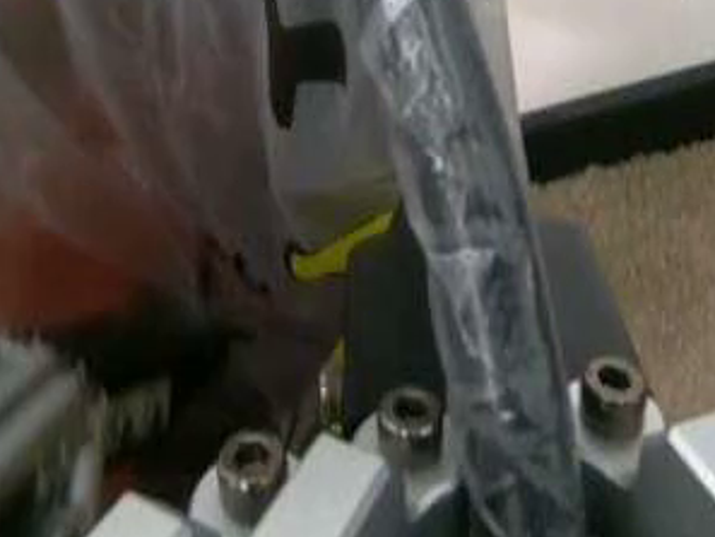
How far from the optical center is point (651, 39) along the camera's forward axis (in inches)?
18.86

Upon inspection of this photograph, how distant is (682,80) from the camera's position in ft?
1.626

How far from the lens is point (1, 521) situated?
0.131 metres

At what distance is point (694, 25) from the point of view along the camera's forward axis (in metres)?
0.475

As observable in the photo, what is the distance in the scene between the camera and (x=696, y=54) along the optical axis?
0.489 meters

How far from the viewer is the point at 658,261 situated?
1.628ft
